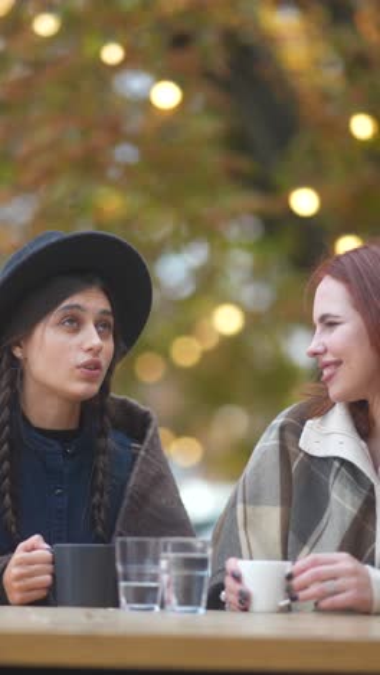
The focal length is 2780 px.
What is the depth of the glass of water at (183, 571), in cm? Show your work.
Edge pixels: (186, 537), (186, 612)
Actual span: about 12.6 cm
Apparent span = 612 - 537 = 75 px
Distance from the camera = focal length * actual span / apparent span = 2780 * 12.6 / 75 = 467.0 cm
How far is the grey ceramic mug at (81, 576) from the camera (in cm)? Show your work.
Edge pixels: (53, 576), (117, 576)
Actual span: about 11.6 cm
Apparent span = 117 - 53 = 64 px
Distance from the camera = focal length * actual span / apparent span = 2780 * 11.6 / 64 = 503.9 cm
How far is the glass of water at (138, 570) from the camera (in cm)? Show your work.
Edge pixels: (138, 537), (138, 610)
Actual span: about 12.4 cm
Apparent span = 610 - 537 = 73 px
Distance from the camera = focal length * actual span / apparent span = 2780 * 12.4 / 73 = 472.2 cm
